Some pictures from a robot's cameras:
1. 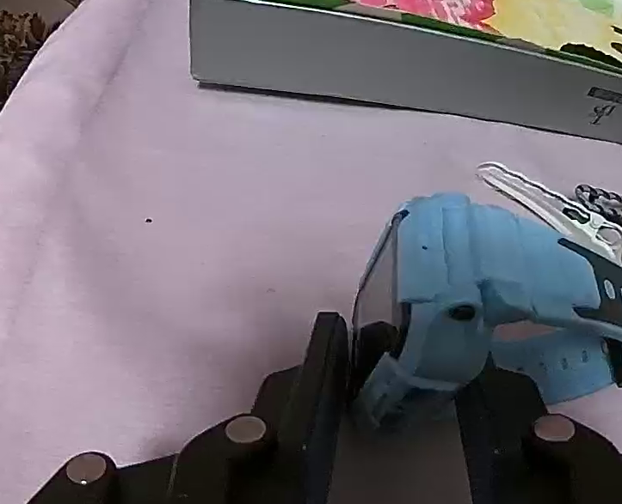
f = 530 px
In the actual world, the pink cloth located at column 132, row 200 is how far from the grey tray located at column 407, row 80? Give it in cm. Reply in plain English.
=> Around 10.5 cm.
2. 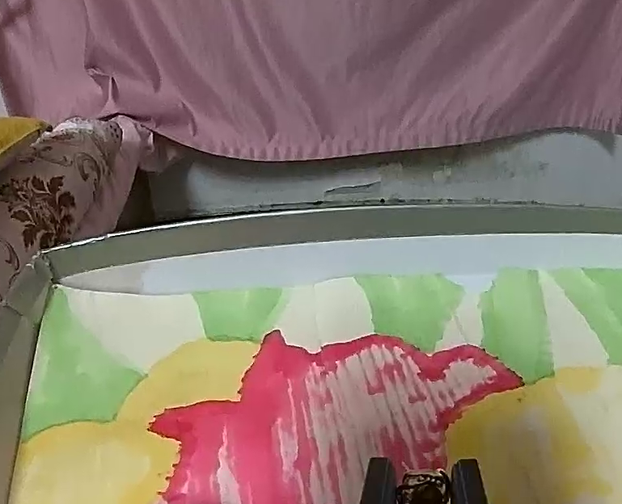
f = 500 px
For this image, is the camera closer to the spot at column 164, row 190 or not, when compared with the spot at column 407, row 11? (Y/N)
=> N
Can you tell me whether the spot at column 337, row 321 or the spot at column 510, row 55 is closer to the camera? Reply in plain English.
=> The nearer one is the spot at column 337, row 321.
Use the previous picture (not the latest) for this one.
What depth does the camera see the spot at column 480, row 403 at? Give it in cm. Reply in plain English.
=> Maybe 8.6 cm.
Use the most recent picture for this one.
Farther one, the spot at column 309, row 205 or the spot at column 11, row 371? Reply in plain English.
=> The spot at column 309, row 205 is farther.
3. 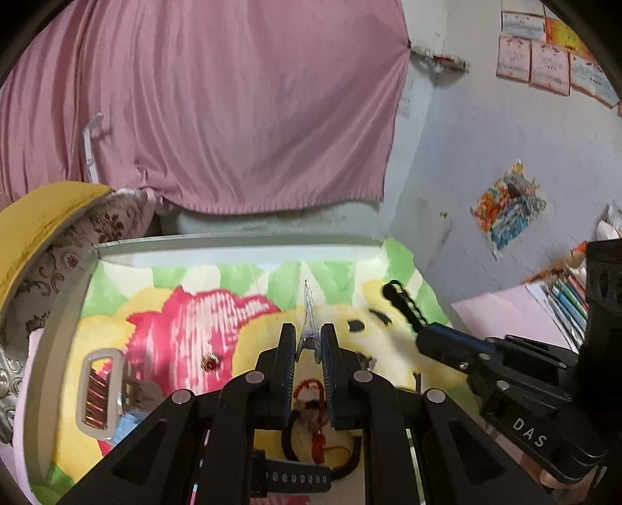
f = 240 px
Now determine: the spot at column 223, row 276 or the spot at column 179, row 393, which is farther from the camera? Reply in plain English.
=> It's the spot at column 223, row 276.
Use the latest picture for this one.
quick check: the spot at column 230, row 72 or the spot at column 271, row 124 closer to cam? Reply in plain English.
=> The spot at column 230, row 72, by the look of it.
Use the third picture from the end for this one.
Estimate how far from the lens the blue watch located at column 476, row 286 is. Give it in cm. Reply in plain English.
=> 8.5 cm or so.
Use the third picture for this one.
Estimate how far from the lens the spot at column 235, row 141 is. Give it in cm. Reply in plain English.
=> 94.5 cm from the camera.
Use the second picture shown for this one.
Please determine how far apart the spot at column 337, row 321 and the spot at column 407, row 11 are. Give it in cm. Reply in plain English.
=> Around 99.5 cm, point to point.
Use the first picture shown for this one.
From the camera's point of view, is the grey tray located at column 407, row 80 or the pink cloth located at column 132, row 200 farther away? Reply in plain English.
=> I'd go with the grey tray.
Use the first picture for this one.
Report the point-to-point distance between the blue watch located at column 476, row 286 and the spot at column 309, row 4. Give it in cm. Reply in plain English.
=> Roughly 11.8 cm in a straight line.
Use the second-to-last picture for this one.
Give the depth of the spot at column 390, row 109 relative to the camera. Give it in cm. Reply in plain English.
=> That's 115.4 cm.
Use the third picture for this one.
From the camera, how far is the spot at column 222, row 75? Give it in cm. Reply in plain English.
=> Roughly 71.3 cm.
